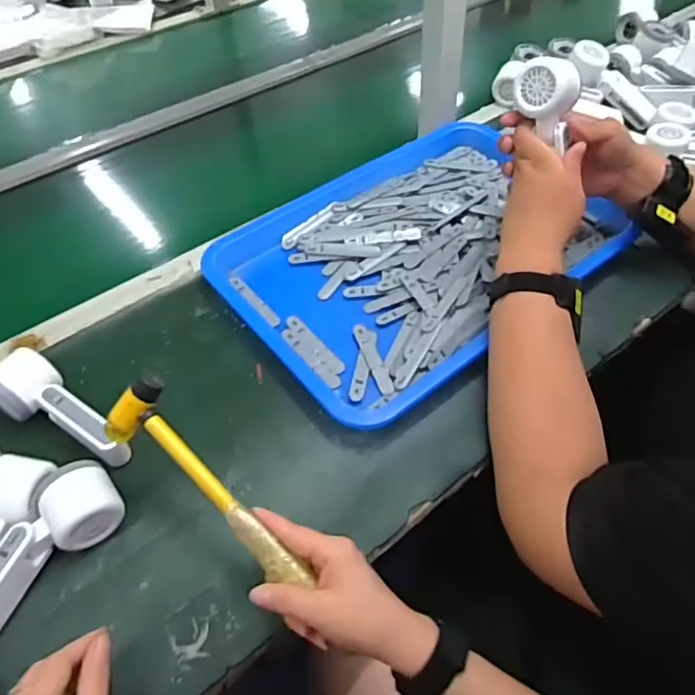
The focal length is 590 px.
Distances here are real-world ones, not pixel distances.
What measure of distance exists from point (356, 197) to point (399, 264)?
0.430ft

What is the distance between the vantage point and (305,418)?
0.605m

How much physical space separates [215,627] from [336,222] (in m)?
0.484

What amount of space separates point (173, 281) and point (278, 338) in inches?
7.28

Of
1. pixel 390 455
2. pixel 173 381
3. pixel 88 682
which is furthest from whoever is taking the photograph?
pixel 173 381

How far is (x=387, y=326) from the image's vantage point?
26.17 inches

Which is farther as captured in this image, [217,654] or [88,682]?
[217,654]

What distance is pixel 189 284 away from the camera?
72.3 centimetres

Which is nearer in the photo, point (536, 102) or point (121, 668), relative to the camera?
point (121, 668)

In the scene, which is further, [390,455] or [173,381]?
[173,381]

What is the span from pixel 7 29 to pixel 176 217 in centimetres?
71.4

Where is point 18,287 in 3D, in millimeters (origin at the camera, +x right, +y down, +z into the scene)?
(-767, -141, 1374)

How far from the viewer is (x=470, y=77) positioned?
1790 mm

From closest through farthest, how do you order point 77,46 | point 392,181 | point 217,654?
1. point 217,654
2. point 392,181
3. point 77,46

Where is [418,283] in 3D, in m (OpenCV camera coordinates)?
(0.083, -0.075, 0.684)

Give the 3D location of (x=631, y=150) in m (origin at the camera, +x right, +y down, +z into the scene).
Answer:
(0.322, -0.222, 0.648)

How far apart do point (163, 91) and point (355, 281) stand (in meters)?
0.890

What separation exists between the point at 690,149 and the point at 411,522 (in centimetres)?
66.3

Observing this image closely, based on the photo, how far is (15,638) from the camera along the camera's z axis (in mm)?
488

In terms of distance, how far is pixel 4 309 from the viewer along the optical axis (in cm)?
135.6

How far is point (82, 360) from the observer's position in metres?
0.658

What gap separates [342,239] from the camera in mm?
735

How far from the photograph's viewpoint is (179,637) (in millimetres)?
482
